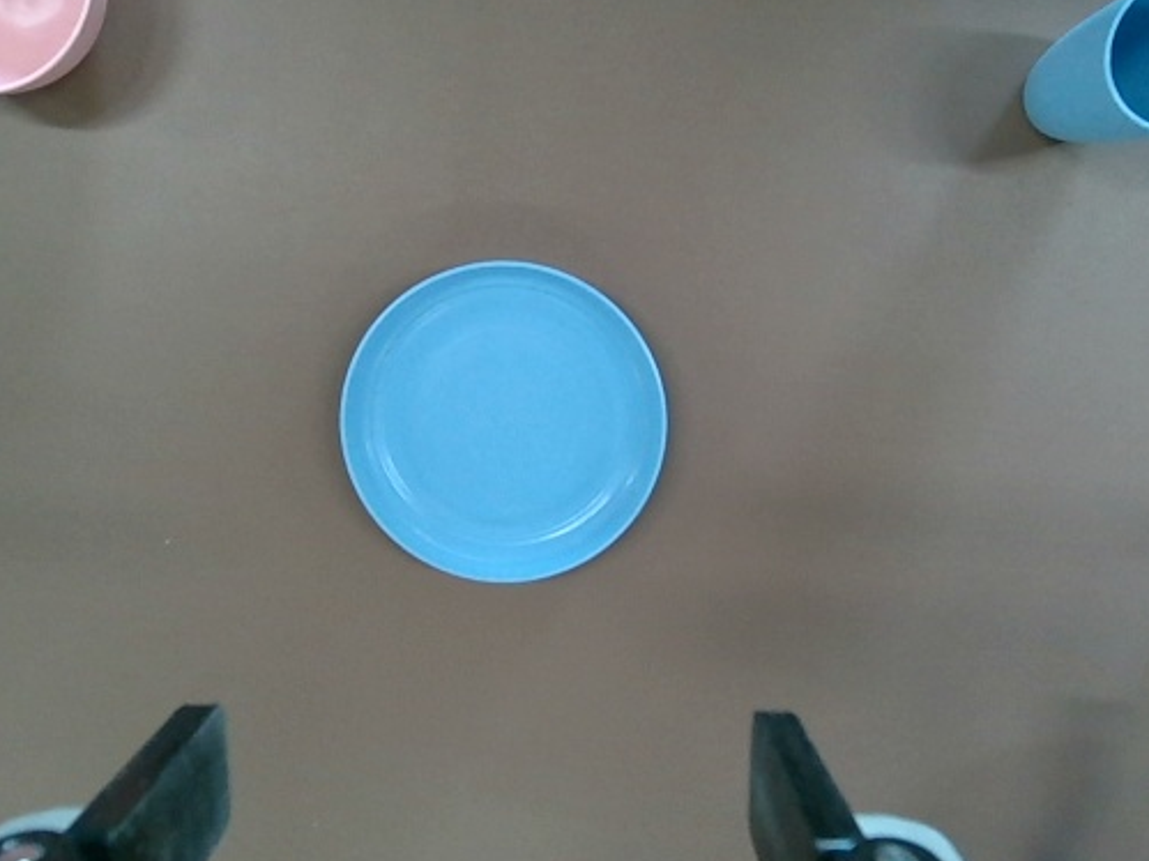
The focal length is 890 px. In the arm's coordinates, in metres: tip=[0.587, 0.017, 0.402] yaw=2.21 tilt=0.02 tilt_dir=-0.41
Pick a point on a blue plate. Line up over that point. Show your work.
Blue plate: pixel (500, 404)
Where the gripper would land: (542, 424)
Gap right in the image ≈ -0.025 m
Gap up in the image ≈ 0.013 m
Image right, in the arm's axes = (cos(yaw), sin(yaw)) = (cos(2.21), sin(2.21)) = (-0.597, 0.803)
Image up, in the arm's axes = (-sin(yaw), cos(yaw)) = (-0.803, -0.597)
Move = gap right * image right + gap up * image up = -0.025 * (-0.597, 0.803) + 0.013 * (-0.803, -0.597) = (0.004, -0.028) m
Goal = tip + move = (0.587, 0.017) + (0.004, -0.028) = (0.591, -0.011) m
Distance to move = sqrt(0.004^2 + (-0.028)^2) = 0.028 m
Lined up before the move (within 0.02 m)? 0.028 >= 0.02, so no
